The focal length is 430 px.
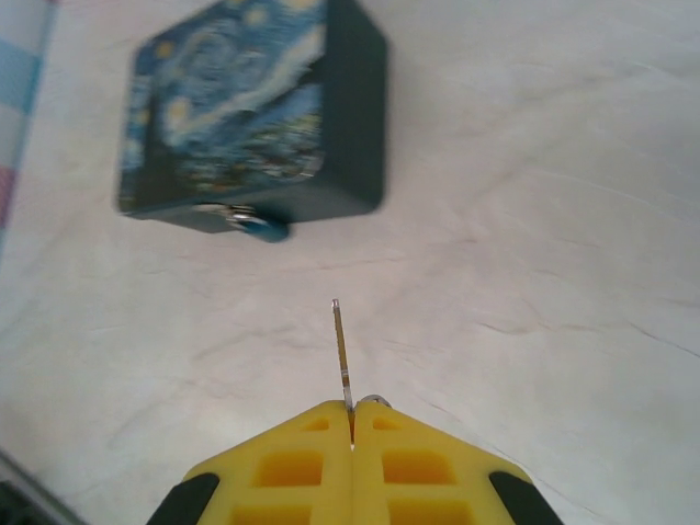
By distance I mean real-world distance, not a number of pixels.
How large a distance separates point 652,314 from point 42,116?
0.69 meters

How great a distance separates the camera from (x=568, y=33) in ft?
0.74

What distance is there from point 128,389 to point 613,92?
1.352 feet

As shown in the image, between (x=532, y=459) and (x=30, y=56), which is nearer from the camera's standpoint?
(x=532, y=459)

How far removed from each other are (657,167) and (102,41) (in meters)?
0.58

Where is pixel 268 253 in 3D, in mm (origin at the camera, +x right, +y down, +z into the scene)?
(-59, -6, 313)

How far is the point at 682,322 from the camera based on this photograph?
7.20 inches

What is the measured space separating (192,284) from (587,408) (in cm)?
28.7

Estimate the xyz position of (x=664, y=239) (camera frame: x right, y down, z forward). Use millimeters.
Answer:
(139, -10, 191)

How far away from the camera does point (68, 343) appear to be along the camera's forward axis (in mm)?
440

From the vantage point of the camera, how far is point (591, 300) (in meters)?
0.20

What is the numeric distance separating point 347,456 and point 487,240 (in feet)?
0.60

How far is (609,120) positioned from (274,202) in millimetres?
176

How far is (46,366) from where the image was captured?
456 millimetres

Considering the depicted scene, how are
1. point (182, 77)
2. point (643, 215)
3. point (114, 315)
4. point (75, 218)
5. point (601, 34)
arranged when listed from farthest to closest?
point (75, 218)
point (114, 315)
point (182, 77)
point (601, 34)
point (643, 215)

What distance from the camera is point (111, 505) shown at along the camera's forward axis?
0.36 meters

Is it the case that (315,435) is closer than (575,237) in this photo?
Yes

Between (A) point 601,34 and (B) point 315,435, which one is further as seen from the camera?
(A) point 601,34

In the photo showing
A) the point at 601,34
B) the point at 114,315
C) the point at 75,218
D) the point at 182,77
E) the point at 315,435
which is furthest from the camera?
the point at 75,218

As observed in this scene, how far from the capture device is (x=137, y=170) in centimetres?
28.4

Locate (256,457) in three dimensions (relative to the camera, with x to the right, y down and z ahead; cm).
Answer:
(-1.5, 3.2, 6.9)

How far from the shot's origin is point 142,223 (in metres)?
0.40

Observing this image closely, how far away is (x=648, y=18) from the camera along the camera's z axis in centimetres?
20.8
